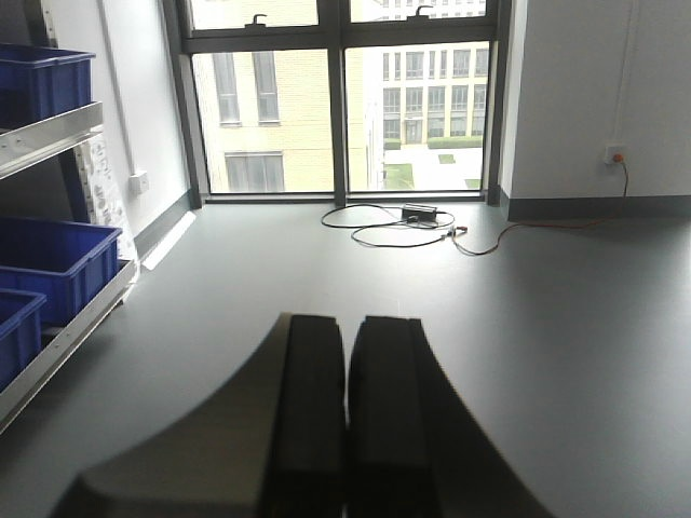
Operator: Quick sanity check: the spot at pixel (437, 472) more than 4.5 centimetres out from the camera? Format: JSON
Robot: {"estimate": true}
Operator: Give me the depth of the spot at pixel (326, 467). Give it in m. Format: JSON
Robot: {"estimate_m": 0.074}
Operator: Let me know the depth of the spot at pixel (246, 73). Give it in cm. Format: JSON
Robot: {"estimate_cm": 271.3}
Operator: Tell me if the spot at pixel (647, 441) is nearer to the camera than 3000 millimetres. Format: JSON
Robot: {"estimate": true}
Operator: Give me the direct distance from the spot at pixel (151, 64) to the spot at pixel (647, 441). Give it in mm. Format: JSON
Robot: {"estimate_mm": 2370}
